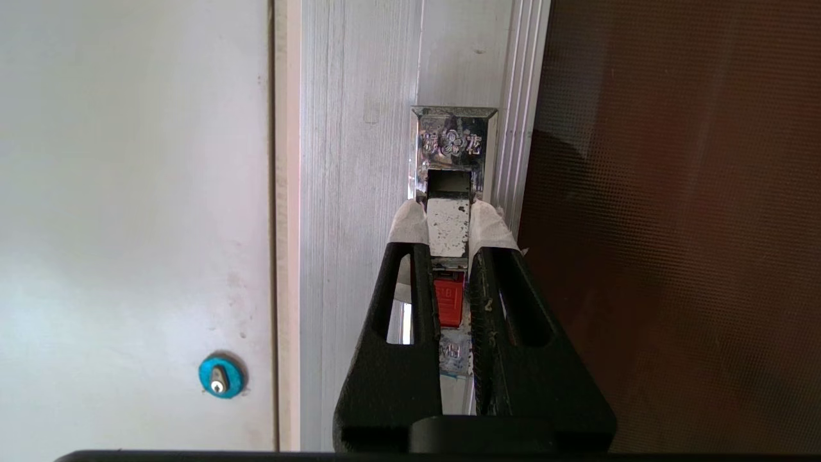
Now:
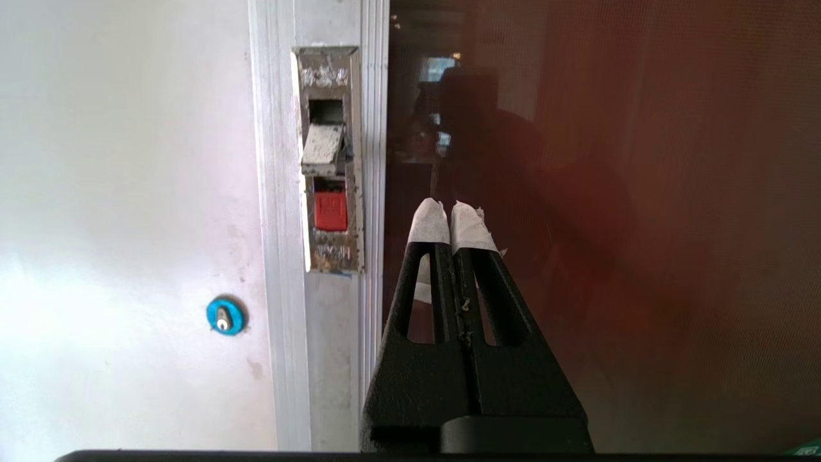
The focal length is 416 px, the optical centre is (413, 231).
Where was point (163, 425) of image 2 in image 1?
out of view
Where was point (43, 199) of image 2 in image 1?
[7, 238]
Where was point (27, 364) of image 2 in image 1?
out of view
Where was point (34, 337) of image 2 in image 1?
out of view
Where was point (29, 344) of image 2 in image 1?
out of view
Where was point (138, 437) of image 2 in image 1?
out of view
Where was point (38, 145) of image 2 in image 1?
out of view
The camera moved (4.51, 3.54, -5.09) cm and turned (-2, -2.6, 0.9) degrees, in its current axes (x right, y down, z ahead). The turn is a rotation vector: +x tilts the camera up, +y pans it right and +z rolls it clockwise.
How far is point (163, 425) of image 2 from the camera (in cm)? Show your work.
Same point in image 1: out of view, so can't triangulate
Depth by eye ≈ 53.5 cm
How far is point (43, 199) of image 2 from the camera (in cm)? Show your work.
Same point in image 1: (7, 238)
Lens distortion: small
Corrected for the turn = (7, 238) rotated by (2, 2.6, -0.9) degrees = (42, 229)
Parallax in y = 229 - 199 = 30 px
Pixels from centre = 229 - 231 = -2 px
Depth = (focal length * move down - pixels from centre * move ahead) / parallax = (416 * 3.54 - (-2) * (-5.09)) / 30 = (1472.64 - 10.18) / 30 = 1462.46 / 30 = 48.7 cm
